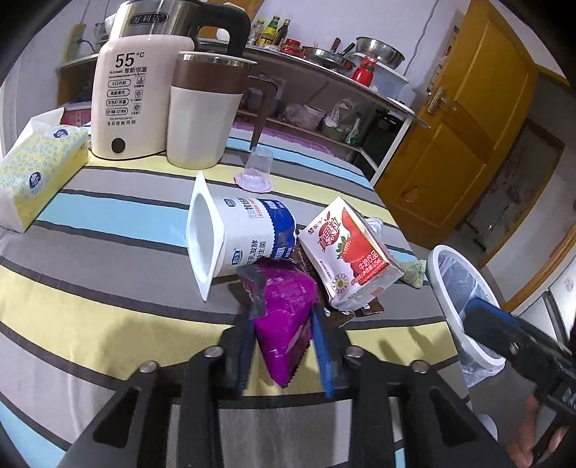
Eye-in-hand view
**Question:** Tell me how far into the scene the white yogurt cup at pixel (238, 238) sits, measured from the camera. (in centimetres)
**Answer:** I'd say 11.8 centimetres.

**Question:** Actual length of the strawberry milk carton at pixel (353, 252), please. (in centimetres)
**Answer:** 7.8 centimetres.

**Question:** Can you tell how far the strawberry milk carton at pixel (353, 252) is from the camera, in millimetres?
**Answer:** Maybe 145 millimetres.

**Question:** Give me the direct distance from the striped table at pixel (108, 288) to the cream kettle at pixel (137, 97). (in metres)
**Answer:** I get 0.206 metres.

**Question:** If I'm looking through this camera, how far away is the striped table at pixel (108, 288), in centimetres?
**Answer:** The camera is 11.0 centimetres from the striped table at pixel (108, 288).

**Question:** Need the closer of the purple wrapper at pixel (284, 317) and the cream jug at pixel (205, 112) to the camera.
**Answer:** The purple wrapper, it seems.

